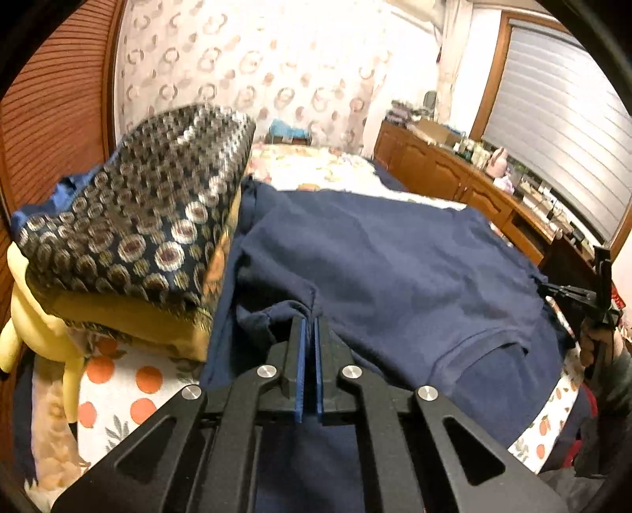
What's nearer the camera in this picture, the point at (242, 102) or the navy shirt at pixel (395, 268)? The navy shirt at pixel (395, 268).
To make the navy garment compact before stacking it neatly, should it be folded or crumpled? Folded
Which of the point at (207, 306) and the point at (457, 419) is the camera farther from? The point at (207, 306).
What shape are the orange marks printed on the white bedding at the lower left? Round dots
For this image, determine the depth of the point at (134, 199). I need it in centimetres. 14.7 cm.
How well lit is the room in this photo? The room is brightly lit, so most things are easy to see.
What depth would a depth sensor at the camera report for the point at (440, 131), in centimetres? 137.2 cm.
